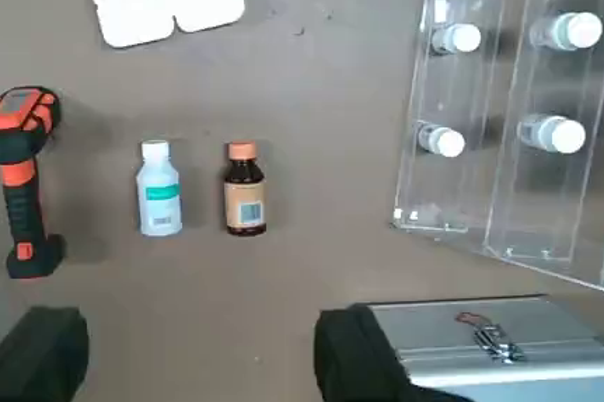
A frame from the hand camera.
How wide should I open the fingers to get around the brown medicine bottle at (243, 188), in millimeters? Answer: About 43 millimeters
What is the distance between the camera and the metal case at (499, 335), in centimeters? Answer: About 55.1 centimeters
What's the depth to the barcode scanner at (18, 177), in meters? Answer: About 0.514 meters
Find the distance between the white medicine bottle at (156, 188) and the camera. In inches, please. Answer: About 22.5 inches
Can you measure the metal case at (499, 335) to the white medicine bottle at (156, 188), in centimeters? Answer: About 38.5 centimeters
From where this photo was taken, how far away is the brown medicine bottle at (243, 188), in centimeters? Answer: About 57.5 centimeters
